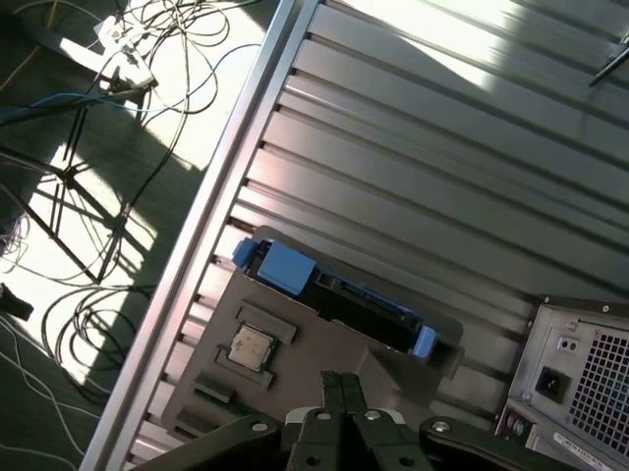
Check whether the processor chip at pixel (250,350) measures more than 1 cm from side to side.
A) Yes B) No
A)
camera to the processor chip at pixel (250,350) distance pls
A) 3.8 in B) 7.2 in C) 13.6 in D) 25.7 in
C)
